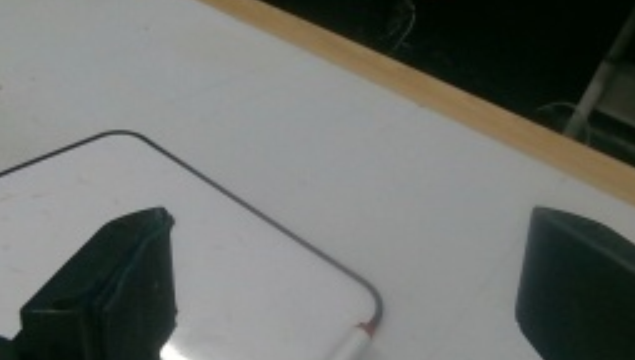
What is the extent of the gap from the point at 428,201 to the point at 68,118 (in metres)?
0.234

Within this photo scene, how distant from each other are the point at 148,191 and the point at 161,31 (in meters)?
0.228

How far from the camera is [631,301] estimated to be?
0.073m

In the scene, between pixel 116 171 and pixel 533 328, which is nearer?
pixel 533 328

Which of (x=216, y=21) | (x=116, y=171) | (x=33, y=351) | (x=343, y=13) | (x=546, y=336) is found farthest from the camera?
(x=343, y=13)

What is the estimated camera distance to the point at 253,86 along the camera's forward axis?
422 mm

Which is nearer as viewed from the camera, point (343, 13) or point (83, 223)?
point (83, 223)

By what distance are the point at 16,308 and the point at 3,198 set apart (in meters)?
0.076

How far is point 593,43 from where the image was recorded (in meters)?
1.568

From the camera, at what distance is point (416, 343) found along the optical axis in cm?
24.6

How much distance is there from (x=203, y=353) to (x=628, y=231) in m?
0.279

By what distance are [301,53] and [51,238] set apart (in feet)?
0.954

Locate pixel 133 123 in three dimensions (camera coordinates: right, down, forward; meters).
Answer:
(-0.120, -0.036, 0.355)

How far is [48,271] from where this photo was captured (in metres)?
0.240

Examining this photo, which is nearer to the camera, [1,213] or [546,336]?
[546,336]

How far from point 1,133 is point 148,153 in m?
0.090

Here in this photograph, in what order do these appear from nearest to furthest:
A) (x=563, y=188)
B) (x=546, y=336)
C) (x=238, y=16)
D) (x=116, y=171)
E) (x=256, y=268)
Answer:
(x=546, y=336) → (x=256, y=268) → (x=116, y=171) → (x=563, y=188) → (x=238, y=16)

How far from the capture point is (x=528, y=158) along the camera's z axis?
39.9 cm

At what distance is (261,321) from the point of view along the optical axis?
237 millimetres

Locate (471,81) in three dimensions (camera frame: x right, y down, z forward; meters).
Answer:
(0.526, -0.335, 1.914)

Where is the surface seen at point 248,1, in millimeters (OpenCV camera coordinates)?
(-76, -196, 616)

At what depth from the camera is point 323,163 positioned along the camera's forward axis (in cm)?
35.4

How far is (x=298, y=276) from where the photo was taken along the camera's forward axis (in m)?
0.264
